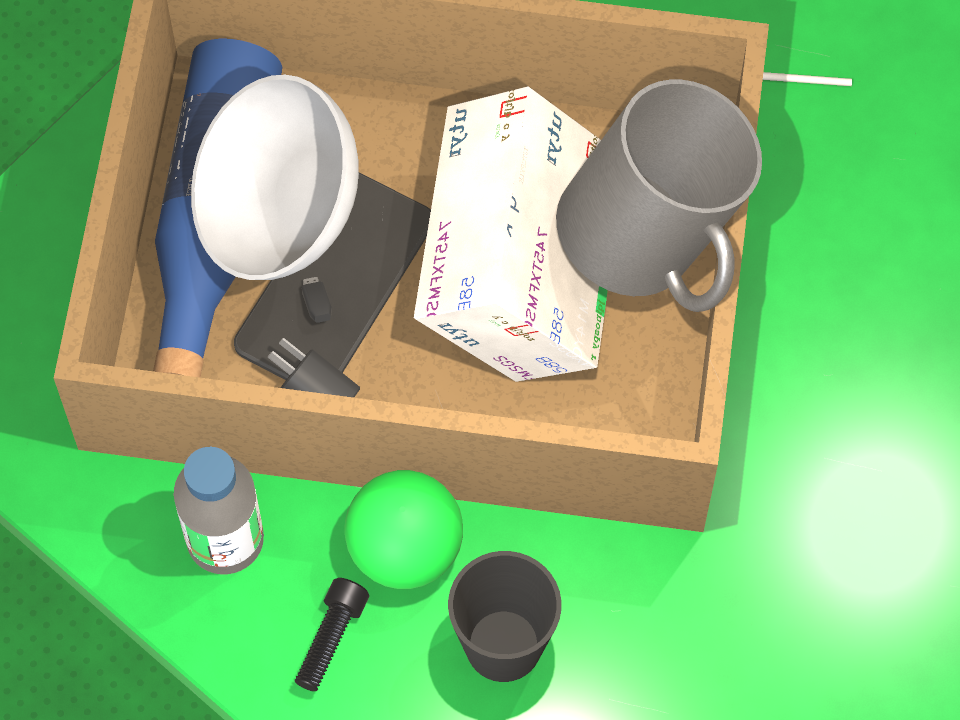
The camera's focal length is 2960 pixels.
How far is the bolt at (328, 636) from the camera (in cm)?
182.2
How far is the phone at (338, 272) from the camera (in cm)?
202.3
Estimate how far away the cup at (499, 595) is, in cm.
180.5
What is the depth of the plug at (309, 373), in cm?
185.0
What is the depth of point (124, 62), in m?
1.856
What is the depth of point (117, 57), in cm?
270.4
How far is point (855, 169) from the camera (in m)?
1.961
